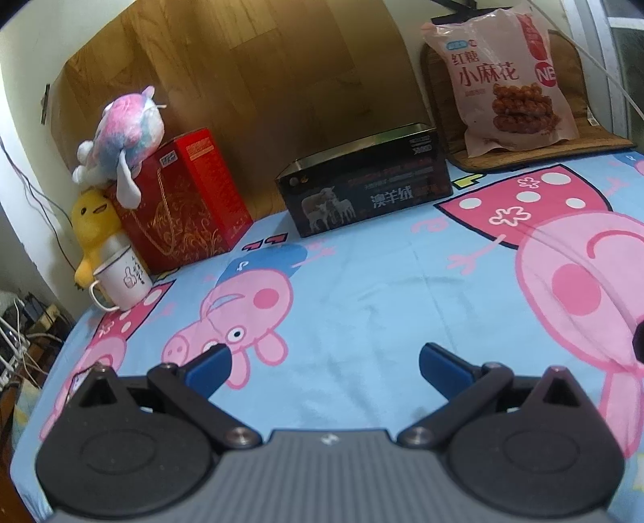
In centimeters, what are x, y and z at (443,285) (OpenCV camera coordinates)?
(8.7, 0.7, 22.0)

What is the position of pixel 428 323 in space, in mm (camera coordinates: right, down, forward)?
(68, 33, 197)

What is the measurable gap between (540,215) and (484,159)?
187 millimetres

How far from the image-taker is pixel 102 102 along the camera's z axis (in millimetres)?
402

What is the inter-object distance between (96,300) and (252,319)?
1.061 feet

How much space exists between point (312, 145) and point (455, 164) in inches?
9.53

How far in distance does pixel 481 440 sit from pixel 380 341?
0.15 m

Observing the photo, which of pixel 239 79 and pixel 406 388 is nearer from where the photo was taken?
pixel 406 388

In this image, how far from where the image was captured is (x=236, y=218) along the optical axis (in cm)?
48.0

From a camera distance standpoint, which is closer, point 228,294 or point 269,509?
point 269,509

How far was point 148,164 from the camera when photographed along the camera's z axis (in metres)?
0.38

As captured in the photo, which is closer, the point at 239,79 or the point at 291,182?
the point at 291,182

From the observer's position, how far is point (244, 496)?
0.04 m

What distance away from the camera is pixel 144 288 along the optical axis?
43.9 centimetres

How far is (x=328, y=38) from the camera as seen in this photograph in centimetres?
36.3

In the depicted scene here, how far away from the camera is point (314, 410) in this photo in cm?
17.5

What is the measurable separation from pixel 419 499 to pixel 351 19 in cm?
53.5

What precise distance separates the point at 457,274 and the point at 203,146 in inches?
16.24

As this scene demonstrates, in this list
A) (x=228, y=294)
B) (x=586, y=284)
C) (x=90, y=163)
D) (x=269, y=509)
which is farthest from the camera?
(x=90, y=163)

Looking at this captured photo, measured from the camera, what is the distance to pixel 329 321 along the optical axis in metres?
0.24

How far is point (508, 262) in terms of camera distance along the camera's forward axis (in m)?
0.21

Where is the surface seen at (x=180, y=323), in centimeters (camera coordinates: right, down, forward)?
(-17.6, 5.6, 32.0)

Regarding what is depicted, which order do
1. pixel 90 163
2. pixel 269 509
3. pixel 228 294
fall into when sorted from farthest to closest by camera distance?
pixel 90 163 > pixel 228 294 > pixel 269 509
